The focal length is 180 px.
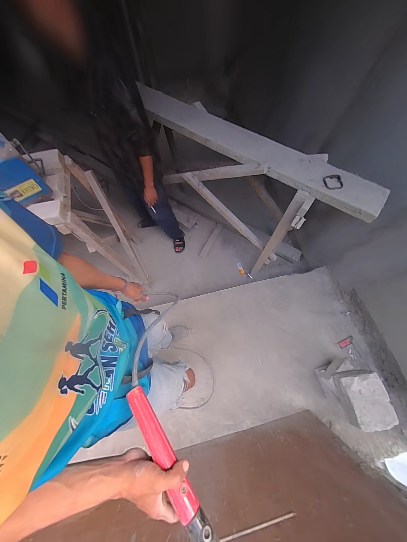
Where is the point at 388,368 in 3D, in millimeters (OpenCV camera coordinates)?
(1229, 651, 1187)

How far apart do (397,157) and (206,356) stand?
2.050 m

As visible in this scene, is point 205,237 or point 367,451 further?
point 205,237

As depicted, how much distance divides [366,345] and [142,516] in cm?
160.2

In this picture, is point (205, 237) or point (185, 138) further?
point (205, 237)

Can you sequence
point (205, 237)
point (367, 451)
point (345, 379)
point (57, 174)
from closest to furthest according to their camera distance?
point (57, 174), point (345, 379), point (367, 451), point (205, 237)

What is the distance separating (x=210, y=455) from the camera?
39.13 inches

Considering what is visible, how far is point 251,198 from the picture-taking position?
5.090 feet

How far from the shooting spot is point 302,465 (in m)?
0.796

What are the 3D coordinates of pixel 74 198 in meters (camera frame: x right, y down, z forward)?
(-0.938, -0.526, 1.301)

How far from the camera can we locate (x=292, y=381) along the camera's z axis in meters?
1.200

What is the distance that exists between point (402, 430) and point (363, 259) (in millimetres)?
1076

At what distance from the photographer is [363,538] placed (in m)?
0.542

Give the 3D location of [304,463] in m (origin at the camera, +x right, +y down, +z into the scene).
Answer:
(0.456, 0.868, 0.805)

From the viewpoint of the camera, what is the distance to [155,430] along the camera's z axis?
33.8cm

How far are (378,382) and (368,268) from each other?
2.358ft

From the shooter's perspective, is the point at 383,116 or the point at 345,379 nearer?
the point at 345,379

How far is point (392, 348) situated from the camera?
1.173 meters

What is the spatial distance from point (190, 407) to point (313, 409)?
0.799m

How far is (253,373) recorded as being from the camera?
1233mm

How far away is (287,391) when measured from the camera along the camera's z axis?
1178 mm

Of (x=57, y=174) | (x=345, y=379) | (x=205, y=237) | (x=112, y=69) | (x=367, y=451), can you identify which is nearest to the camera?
(x=112, y=69)

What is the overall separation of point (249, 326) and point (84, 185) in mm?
1446
